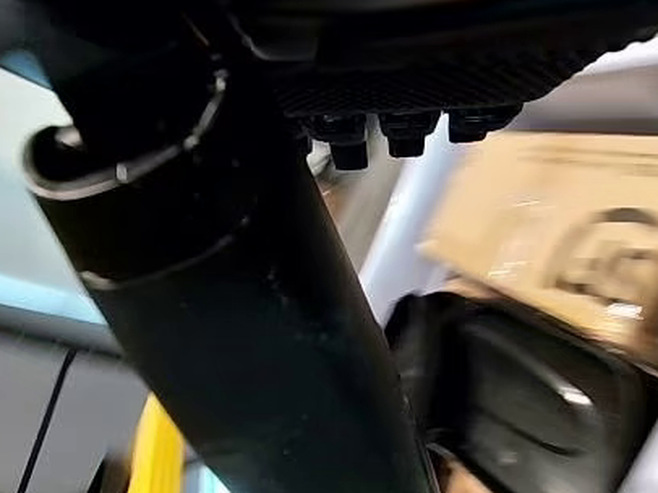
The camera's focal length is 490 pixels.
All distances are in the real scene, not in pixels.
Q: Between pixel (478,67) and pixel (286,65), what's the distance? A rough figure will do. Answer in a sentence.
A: The distance of pixel (478,67) from pixel (286,65) is about 1 in.
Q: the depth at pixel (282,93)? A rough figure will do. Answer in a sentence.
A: From where the picture was taken, pixel (282,93) is about 3 in away.
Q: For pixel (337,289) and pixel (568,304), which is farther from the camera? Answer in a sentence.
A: For pixel (337,289) versus pixel (568,304), the deeper object is pixel (568,304).
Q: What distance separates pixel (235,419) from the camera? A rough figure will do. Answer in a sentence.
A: The camera is separated from pixel (235,419) by 3 in.
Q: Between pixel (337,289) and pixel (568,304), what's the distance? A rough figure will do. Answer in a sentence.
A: In the real scene, pixel (337,289) and pixel (568,304) are separated by 9 in, point to point.
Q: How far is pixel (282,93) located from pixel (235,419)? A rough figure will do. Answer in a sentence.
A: Measured in 3D, the distance from pixel (282,93) to pixel (235,419) is 2 in.
